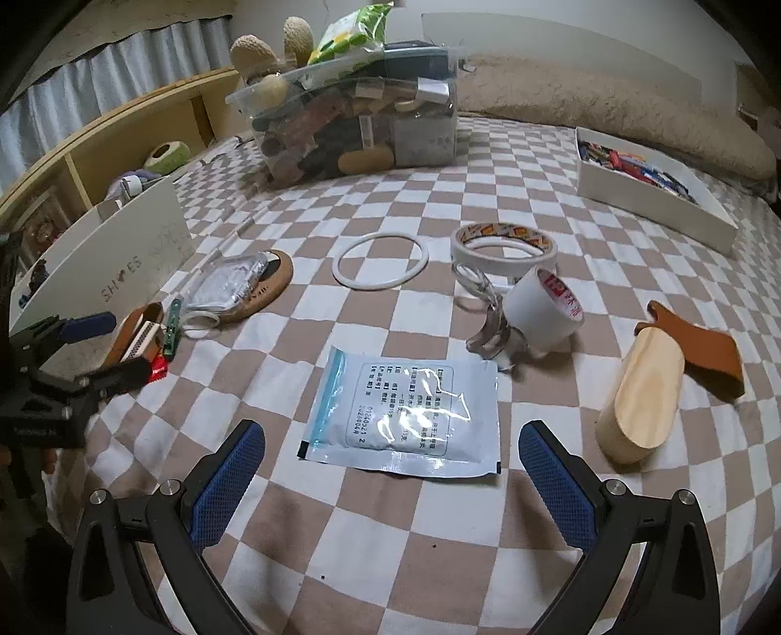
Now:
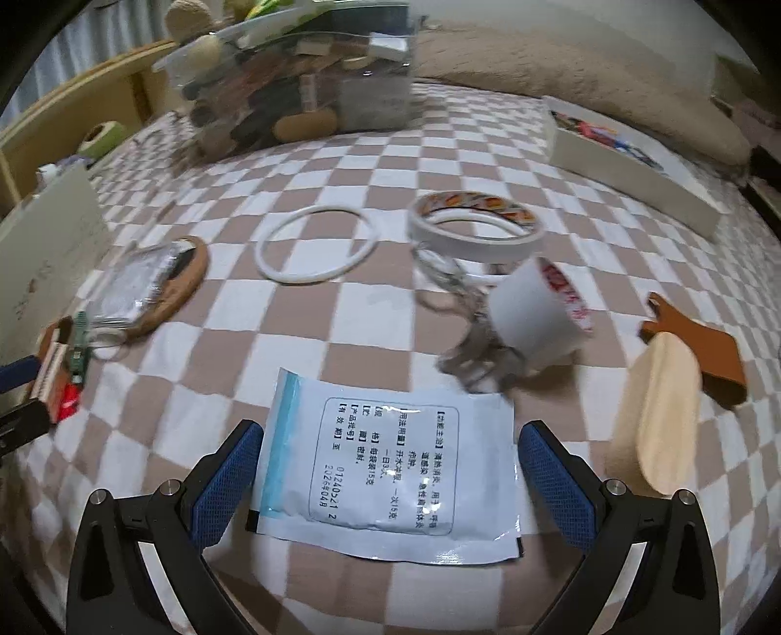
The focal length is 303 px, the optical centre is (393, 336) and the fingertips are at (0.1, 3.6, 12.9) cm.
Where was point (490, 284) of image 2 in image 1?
[509, 291]
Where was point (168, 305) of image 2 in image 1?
[259, 299]
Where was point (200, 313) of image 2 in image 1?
[287, 307]
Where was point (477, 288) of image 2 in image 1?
[498, 294]
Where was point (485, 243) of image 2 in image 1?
[507, 261]
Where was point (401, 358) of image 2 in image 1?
[442, 342]
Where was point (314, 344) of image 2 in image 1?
[378, 330]
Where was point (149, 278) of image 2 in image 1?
[244, 278]
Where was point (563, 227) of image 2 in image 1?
[579, 250]
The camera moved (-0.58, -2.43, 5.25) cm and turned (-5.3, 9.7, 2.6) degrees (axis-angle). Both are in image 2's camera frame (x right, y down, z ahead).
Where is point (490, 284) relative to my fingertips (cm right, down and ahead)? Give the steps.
Match in image 1: (509, 291)
Lens distortion: too large to triangulate
Depth ~ 14.2 cm
Right of the camera ~ 4.8 cm
Down from the camera ~ -2.6 cm
Offset = (right, down, depth) - fingertips = (4.8, -2.6, 14.2) - (0.1, 3.6, 12.9) = (4.7, -6.2, 1.3) cm
Would closing now pinch that exact spot? no
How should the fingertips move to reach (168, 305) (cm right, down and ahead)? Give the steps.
Match in image 1: (259, 299)
Lens distortion: too large to triangulate
Depth ~ 15.1 cm
Right of the camera ~ -14.2 cm
Down from the camera ~ -2.0 cm
Offset = (right, down, depth) - fingertips = (-14.2, -2.0, 15.1) - (0.1, 3.6, 12.9) = (-14.3, -5.6, 2.2) cm
Would closing now pinch that exact spot? no
